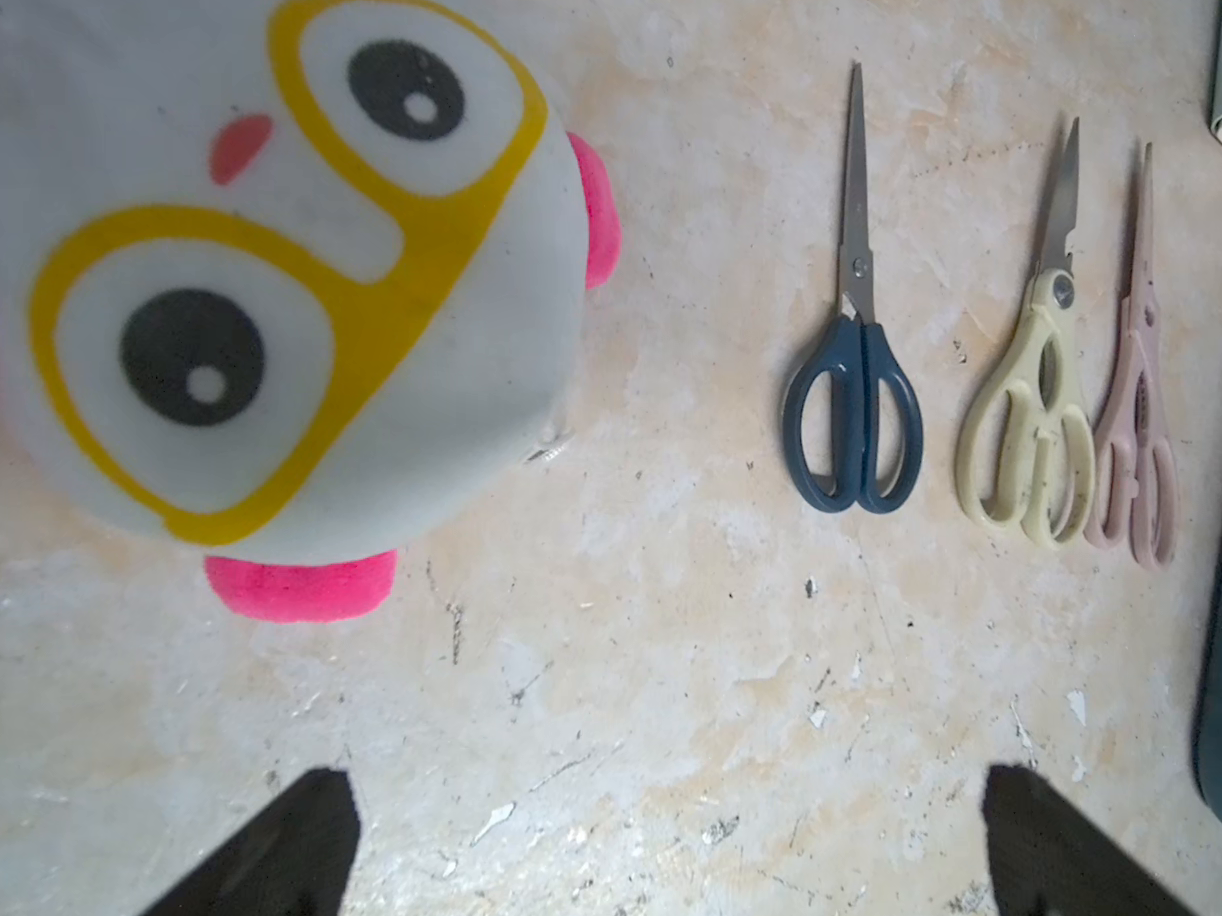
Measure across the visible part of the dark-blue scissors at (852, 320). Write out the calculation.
Real size ≈ 16.6 cm
Edges: (852, 69), (852, 504)
Size in pixels = 504 - 69 = 435 px
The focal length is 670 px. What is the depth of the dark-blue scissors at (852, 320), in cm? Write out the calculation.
Depth = focal length · real size / size in pixels = 670 · 16.6 / 435 = 25.6 cm
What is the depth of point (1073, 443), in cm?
32.3
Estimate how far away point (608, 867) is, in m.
0.216
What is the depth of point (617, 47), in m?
0.228
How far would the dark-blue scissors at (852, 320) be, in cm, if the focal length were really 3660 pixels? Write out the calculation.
Depth = focal length · real size / size in pixels = 3660 · 16.6 / 435 = 139.7 cm
